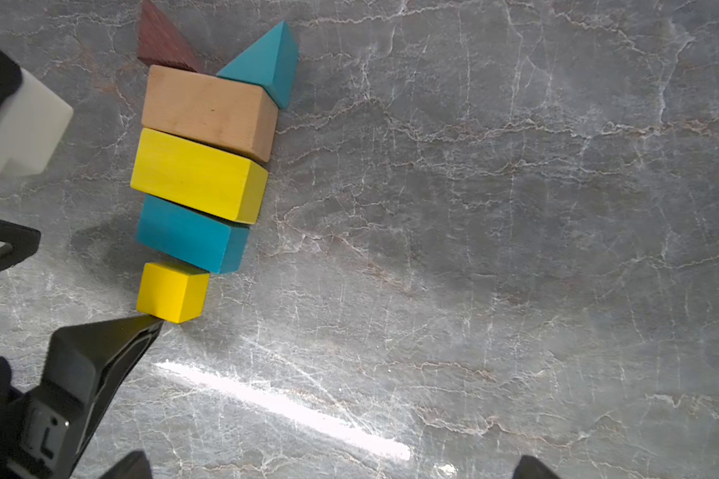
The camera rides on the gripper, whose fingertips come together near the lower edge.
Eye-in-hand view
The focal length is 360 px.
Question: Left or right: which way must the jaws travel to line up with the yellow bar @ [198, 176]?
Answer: left

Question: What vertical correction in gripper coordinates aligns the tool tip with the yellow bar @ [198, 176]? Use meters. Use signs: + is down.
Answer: -0.048

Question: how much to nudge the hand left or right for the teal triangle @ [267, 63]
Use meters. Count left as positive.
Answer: 0.031

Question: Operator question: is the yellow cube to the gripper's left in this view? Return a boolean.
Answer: true

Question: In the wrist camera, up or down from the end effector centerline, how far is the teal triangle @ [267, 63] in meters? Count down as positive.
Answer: -0.095

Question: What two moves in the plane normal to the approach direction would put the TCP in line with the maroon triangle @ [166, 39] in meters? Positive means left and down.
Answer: 0.083, -0.106

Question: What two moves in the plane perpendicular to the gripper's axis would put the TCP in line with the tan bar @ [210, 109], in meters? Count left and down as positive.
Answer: 0.060, -0.076

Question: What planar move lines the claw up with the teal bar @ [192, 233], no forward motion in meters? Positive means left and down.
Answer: 0.072, -0.022

